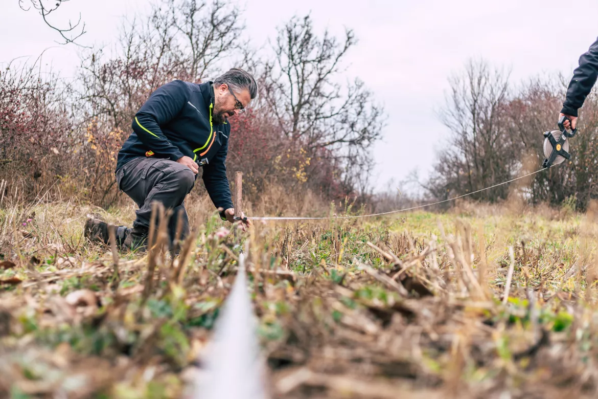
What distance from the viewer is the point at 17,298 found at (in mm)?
1482

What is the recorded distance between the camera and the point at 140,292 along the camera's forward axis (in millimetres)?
1468

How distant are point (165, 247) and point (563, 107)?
4.51 metres

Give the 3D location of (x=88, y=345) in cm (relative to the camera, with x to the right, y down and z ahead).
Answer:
(-44, 31, 100)

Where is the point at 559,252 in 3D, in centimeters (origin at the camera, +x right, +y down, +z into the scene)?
(281, 58, 513)

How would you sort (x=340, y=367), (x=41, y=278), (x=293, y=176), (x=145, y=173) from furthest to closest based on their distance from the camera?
(x=293, y=176) > (x=145, y=173) > (x=41, y=278) > (x=340, y=367)

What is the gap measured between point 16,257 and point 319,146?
15767mm

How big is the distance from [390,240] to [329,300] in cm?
404

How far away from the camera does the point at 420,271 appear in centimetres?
197

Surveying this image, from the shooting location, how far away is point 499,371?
996mm

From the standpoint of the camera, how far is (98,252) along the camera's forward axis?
3.25 m

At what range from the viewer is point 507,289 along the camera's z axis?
179cm

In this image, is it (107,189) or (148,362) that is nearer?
(148,362)

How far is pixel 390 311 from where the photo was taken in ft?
3.91

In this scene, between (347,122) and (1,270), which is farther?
(347,122)

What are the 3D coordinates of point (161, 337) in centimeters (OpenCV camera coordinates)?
(-30, 31, 106)

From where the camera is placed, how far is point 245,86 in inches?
166

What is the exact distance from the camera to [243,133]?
40.2 feet

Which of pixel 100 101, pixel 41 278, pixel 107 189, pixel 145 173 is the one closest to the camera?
pixel 41 278

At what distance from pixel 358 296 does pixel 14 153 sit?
24.1ft

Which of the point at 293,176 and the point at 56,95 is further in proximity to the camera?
the point at 293,176

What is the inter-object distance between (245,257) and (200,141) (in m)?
2.60

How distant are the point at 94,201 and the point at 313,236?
4.52m
